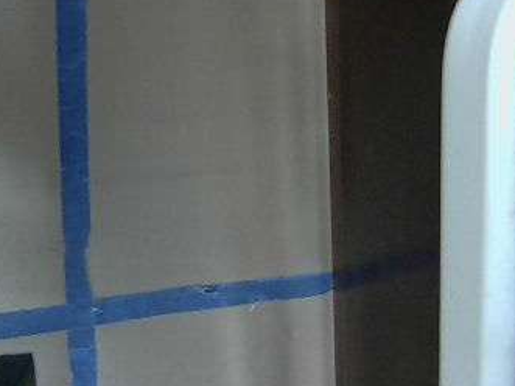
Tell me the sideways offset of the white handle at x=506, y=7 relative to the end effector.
Around 0.045 m right.
